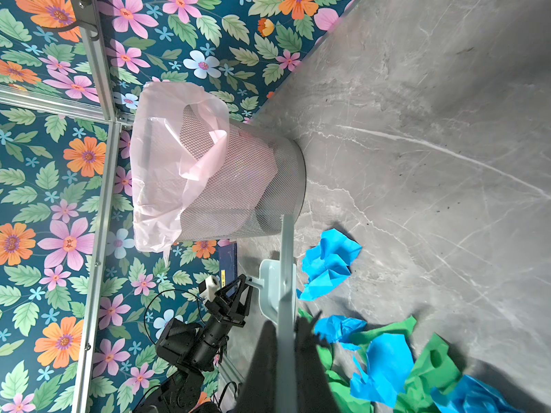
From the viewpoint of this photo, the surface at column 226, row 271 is 0.820 metres away.
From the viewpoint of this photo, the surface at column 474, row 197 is 0.222 metres away.
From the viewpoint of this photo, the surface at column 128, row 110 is 0.745 metres away.
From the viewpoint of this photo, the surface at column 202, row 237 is 0.420 metres away.
